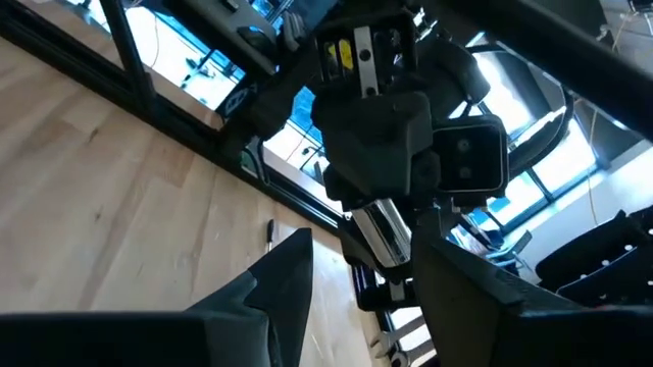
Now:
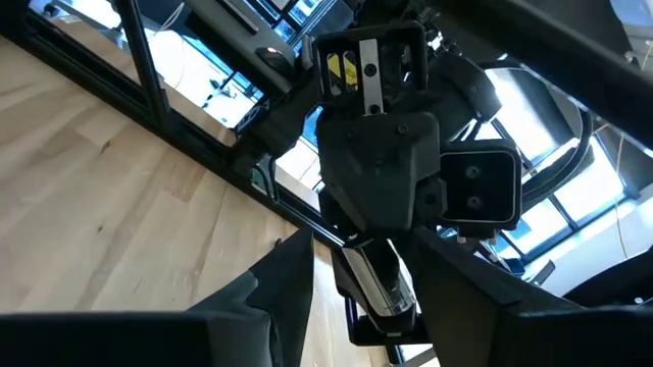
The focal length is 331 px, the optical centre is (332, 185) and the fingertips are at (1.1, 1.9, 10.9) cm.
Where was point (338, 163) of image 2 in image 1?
[339, 140]
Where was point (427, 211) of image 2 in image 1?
[422, 184]
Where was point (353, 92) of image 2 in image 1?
[349, 75]
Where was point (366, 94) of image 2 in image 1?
[362, 77]
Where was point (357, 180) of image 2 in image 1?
[359, 154]
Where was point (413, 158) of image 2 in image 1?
[408, 133]
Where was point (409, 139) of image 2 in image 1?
[404, 116]
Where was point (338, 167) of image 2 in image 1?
[340, 144]
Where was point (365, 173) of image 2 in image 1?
[366, 148]
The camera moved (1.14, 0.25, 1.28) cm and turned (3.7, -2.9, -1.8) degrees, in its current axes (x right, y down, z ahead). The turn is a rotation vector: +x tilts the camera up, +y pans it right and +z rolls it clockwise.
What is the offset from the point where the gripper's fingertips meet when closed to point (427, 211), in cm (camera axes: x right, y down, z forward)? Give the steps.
Match in image 1: (422, 184)
Lens distortion: small
Without the rotation = (422, 184) rotated by (-3.7, 2.9, 1.8) degrees = (440, 209)
Disparity in x = 440 - 427 = 13 px
Pixels from centre = 440 - 332 = 108 px
Depth = (focal length * move right - pixels from centre * move ahead) / disparity = (331 * 1.14 - 108 * 1.28) / 13 = (377.34 - 138.24) / 13 = 239.1 / 13 = 18.4 cm
Right of the camera = (x - centre x) * depth / focal length = (427 - 332) * 18.4 / 331 = 5.3 cm
Down from the camera = (y - centre y) * depth / focal length = (211 - 185) * 18.4 / 331 = 1.4 cm
From the fingertips = (right, down, depth) - fingertips = (5.3, 1.4, 18.4) - (1.1, 1.9, 10.9) = (4.2, -0.5, 7.5) cm
Would the fingertips close on that exact spot? no
